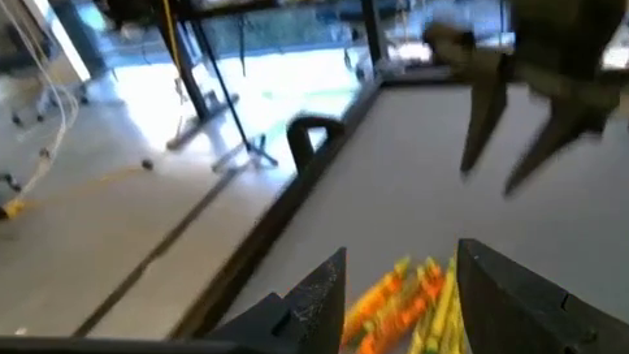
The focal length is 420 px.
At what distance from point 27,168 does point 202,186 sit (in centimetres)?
158.0

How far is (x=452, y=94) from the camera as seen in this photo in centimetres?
55.6

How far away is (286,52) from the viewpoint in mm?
3641

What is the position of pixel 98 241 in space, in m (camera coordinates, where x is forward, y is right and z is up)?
(2.082, -1.022, -0.308)

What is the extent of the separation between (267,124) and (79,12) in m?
2.256

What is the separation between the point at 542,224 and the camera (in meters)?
0.329

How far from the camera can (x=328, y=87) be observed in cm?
305.4

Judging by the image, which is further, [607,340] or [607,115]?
[607,115]

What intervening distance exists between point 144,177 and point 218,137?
50.9cm

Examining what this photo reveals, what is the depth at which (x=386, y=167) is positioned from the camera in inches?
17.95

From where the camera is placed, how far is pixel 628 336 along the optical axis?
5.4 centimetres

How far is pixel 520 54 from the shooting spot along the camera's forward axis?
0.891 ft

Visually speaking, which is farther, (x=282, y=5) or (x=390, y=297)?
(x=282, y=5)

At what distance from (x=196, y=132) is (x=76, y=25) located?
1.921m

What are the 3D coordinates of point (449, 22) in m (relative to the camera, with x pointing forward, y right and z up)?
(0.297, 0.097, 0.111)

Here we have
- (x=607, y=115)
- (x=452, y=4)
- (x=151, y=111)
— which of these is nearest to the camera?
(x=607, y=115)

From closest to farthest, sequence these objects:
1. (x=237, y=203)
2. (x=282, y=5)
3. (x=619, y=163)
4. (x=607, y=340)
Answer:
(x=607, y=340), (x=619, y=163), (x=282, y=5), (x=237, y=203)

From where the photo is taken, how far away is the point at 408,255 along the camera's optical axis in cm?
34.1

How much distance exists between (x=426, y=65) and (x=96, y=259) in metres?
1.836

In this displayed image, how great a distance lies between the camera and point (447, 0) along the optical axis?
118.81 inches

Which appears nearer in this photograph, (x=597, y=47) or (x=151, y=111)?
(x=597, y=47)

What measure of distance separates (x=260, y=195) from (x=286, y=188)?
165.8 cm

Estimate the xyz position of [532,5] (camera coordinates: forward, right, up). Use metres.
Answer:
(0.222, 0.120, 0.094)
